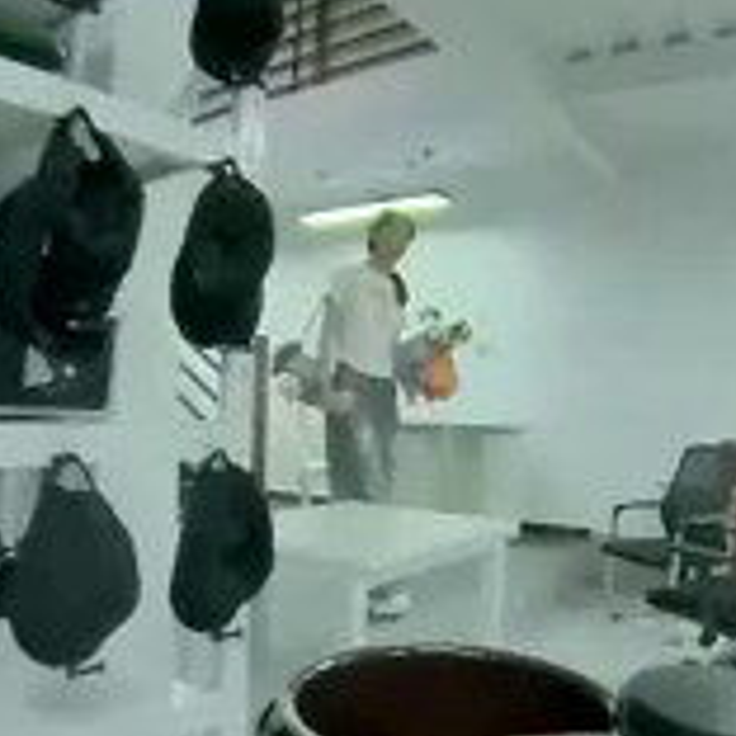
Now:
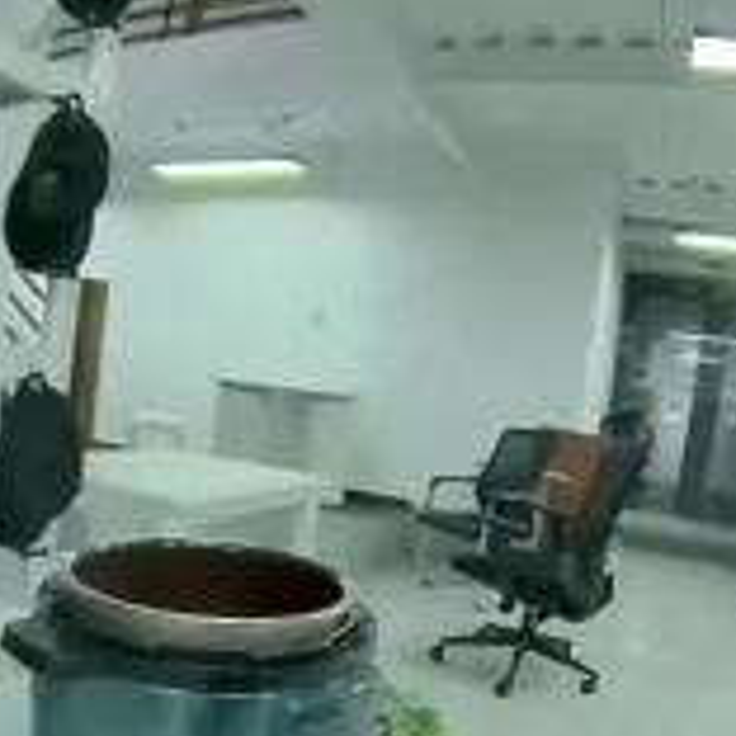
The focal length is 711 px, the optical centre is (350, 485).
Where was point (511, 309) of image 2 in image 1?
[680, 319]
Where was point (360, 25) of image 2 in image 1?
[491, 49]
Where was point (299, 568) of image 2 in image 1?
[548, 677]
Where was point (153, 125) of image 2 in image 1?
[296, 177]
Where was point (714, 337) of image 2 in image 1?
out of view
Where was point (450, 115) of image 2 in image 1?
[592, 128]
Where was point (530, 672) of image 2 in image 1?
out of view
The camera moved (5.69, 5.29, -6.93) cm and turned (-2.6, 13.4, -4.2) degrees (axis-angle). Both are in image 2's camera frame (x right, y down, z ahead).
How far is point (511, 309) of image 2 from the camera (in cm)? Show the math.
Match in image 1: (680, 319)
Lens distortion: too large to triangulate
Estimated depth ≈ 427.8 cm
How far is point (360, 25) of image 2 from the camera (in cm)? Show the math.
Match in image 1: (491, 49)
Lens distortion: too large to triangulate
Estimated depth ≈ 282.3 cm
